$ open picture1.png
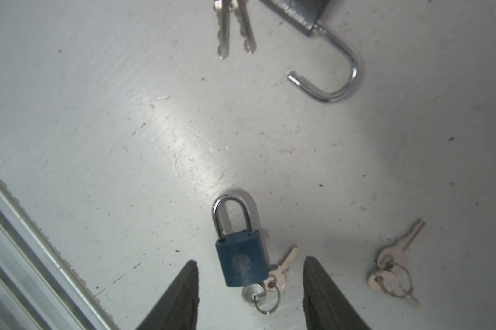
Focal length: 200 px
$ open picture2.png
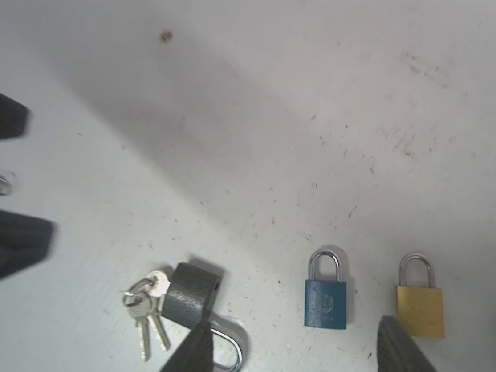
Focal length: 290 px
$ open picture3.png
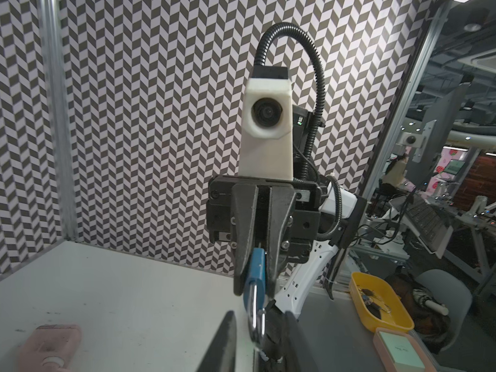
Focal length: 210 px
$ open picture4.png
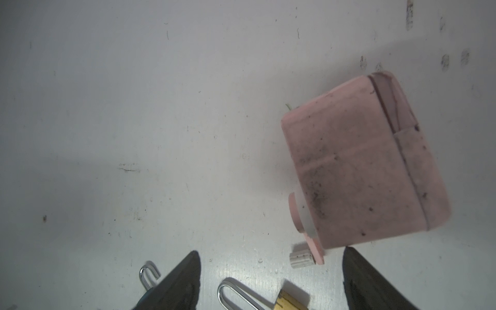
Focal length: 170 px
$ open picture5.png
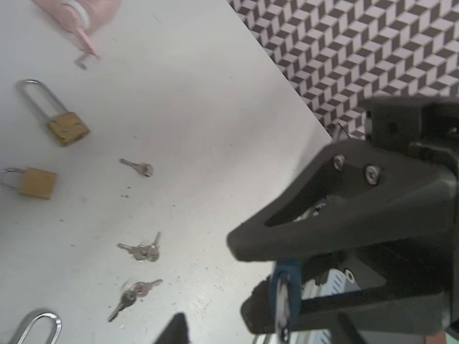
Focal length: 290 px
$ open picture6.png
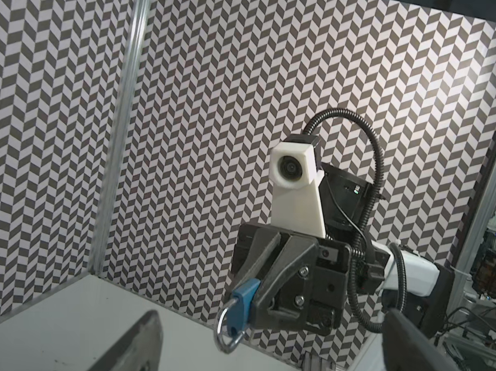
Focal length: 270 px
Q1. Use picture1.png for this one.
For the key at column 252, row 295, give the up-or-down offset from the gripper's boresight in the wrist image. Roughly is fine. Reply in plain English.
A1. Estimate: 34 millimetres down.

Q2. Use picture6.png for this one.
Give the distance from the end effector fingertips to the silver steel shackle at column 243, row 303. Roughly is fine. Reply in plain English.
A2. That's about 60 millimetres.

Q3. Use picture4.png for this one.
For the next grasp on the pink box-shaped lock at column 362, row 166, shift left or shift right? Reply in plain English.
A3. Right!

